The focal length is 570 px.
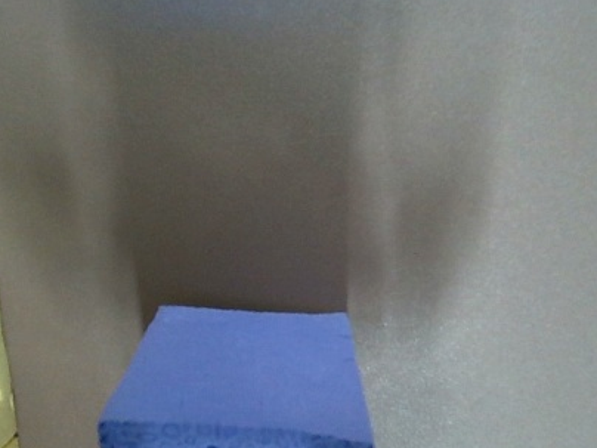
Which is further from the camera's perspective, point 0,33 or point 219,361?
point 0,33

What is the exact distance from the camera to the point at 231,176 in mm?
169

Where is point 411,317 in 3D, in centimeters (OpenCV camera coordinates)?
(3.4, 2.9, 17.5)

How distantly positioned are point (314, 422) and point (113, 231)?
0.092m

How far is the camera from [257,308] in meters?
0.178

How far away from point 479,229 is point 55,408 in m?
0.155

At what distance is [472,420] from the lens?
7.14 inches

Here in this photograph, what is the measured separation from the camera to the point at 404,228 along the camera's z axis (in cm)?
16.8

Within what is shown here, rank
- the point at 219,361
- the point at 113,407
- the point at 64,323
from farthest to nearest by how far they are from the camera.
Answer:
the point at 64,323 > the point at 219,361 > the point at 113,407

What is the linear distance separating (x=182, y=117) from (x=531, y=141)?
9.6 cm

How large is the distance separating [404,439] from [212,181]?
0.105m

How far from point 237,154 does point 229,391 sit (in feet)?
0.228

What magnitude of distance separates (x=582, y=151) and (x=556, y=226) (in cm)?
2.1

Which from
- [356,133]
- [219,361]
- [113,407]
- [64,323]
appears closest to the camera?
[113,407]

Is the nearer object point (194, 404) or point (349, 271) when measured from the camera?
point (194, 404)

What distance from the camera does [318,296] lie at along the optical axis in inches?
6.91

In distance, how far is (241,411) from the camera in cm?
12.2

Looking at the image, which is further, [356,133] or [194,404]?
[356,133]

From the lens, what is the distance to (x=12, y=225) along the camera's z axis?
179 millimetres

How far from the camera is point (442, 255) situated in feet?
0.554

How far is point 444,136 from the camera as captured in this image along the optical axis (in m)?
0.161

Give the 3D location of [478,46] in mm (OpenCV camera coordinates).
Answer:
(46, -46, 154)

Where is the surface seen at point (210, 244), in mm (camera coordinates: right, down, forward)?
(-27, 6, 174)
